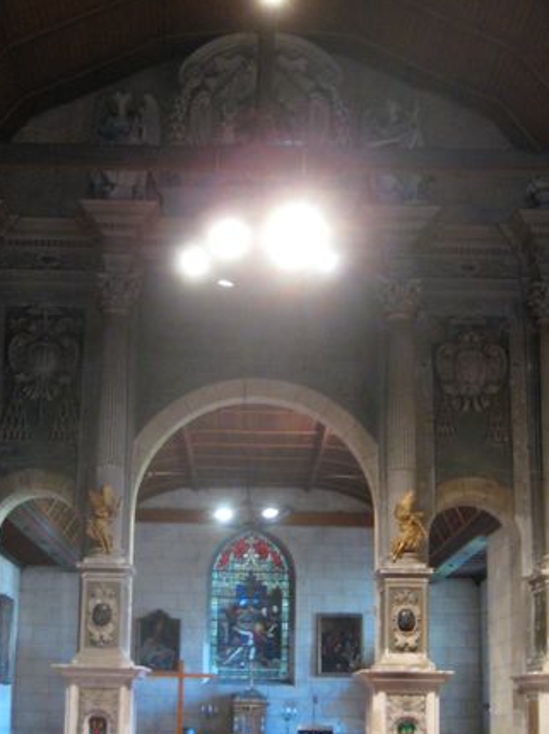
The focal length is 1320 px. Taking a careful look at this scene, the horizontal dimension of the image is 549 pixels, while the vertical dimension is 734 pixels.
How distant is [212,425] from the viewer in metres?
21.0

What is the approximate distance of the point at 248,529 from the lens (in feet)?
85.7

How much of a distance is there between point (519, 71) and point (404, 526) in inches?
220

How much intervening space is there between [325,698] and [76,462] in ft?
35.4

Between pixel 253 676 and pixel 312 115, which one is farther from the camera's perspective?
pixel 253 676

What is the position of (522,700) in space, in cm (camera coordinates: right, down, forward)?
(297, 399, 1571)

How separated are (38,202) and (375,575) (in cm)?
641

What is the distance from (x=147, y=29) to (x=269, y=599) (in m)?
12.8

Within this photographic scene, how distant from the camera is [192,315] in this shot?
676 inches

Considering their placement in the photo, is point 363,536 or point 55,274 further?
point 363,536

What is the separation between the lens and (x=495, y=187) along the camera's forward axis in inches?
683

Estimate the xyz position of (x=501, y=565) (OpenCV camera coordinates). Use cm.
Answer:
(303, 264, 1759)

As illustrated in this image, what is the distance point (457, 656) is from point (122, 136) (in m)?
13.9

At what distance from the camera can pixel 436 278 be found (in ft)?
56.0

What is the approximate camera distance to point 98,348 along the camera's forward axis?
54.5 ft

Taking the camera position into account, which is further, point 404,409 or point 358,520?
point 358,520

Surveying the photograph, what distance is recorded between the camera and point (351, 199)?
16417 millimetres

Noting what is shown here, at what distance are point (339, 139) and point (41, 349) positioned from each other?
15.2ft

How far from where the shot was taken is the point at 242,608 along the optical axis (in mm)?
25884

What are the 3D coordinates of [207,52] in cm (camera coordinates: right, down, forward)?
(-85, -399, 1705)

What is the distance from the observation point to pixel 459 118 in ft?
57.6
